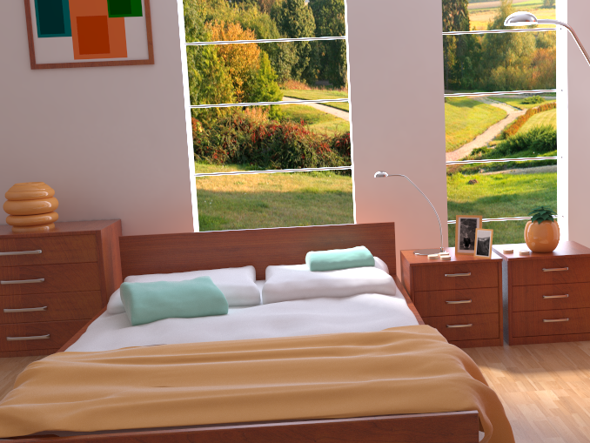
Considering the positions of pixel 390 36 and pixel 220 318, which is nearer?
pixel 220 318

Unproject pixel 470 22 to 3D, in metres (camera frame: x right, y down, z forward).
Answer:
(1.38, -1.57, 6.00)

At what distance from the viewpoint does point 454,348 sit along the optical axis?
2.55 m

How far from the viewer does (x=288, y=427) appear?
2101 mm

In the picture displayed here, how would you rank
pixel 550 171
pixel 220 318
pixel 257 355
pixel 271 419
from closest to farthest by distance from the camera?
pixel 271 419
pixel 257 355
pixel 220 318
pixel 550 171

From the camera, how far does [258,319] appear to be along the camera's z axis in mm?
3136

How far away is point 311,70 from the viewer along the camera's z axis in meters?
6.22

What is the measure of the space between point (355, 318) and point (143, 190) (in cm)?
165

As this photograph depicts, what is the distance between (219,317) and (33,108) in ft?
5.82

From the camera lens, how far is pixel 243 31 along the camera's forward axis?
616 cm

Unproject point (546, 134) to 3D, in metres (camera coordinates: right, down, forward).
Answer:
(1.98, -0.69, 5.96)

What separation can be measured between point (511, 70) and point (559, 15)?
5.77 feet

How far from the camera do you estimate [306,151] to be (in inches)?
248

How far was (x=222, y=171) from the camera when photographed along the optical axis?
629 cm

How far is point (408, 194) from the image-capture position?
4.24 m

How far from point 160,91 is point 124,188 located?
0.56 metres

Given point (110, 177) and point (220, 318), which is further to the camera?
point (110, 177)

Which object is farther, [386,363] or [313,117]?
[313,117]

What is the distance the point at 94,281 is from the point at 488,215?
135 inches

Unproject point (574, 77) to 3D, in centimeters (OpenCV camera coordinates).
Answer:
(153, -79, 414)

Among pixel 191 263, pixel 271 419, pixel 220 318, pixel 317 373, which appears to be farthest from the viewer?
pixel 191 263

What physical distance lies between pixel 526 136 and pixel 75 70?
351cm

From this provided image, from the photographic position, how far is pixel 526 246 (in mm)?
3824
